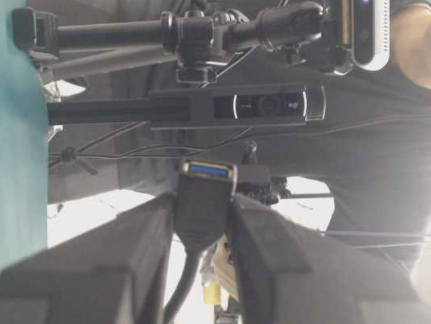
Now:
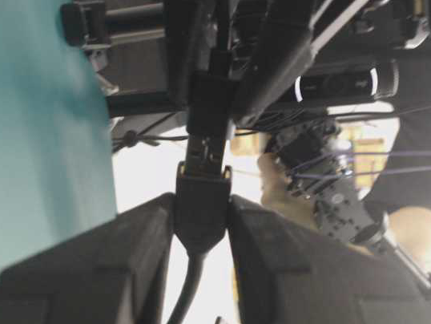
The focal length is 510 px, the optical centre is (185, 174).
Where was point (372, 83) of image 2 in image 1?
[303, 104]
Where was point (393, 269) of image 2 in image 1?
on the gripper
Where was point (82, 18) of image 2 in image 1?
[33, 23]
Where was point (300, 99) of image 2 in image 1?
[236, 117]
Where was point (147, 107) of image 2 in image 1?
[89, 116]
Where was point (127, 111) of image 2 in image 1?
[69, 117]
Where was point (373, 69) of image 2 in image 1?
[304, 92]
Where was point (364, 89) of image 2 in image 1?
[296, 110]
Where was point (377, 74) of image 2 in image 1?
[307, 98]
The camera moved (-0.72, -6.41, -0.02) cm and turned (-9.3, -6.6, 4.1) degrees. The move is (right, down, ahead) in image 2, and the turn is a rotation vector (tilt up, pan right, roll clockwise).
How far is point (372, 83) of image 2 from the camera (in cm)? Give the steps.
In image 1: (303, 104)
Lens distortion: small
Corrected for the turn = (303, 104) rotated by (9.3, 6.6, -4.1) degrees = (364, 2)
Disparity in y = 2 - 83 = -81 px
Pixels from centre = 2 - 174 = -172 px
Depth = (focal length · move down - pixels from centre · move ahead) / disparity = (510 · (-6.41) - (-172) · (-0.02)) / (-81) = (-3269.1 - 3.44) / (-81) = -3272.54 / (-81) = 40.4 cm
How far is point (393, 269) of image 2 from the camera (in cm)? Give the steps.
In image 1: it moves with the camera, so can't triangulate
Depth ≈ 8.3 cm
